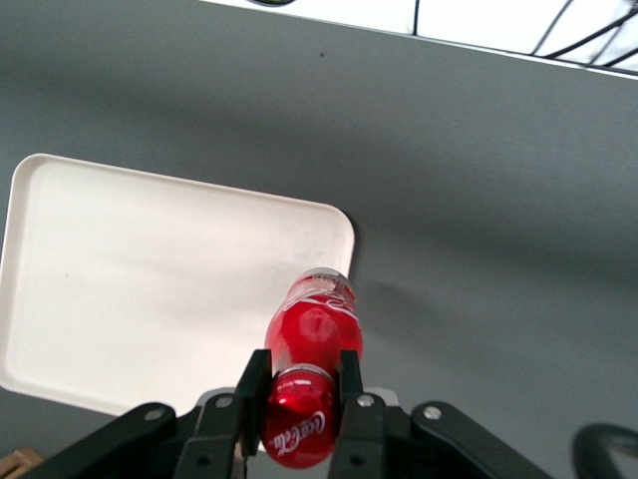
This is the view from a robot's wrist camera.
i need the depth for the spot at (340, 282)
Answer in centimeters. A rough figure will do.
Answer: 25 centimeters
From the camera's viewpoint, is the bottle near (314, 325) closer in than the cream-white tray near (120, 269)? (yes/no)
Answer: yes
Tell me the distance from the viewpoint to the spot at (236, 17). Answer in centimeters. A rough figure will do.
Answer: 40 centimeters
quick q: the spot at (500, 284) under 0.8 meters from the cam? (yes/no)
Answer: yes
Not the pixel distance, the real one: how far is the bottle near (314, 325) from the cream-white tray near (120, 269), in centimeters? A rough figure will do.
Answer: 33 centimeters
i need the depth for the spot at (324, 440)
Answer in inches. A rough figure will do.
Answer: 5 inches
